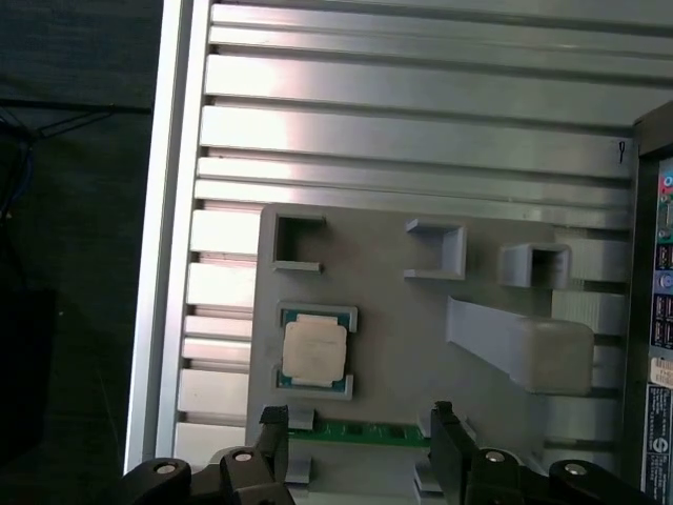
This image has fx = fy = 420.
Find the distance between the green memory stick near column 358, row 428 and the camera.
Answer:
29 centimetres
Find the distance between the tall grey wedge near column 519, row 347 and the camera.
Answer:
17 centimetres
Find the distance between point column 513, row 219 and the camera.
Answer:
31 centimetres
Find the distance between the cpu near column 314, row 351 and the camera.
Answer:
29 centimetres
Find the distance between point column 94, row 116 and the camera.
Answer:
114 centimetres
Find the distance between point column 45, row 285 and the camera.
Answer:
116 centimetres
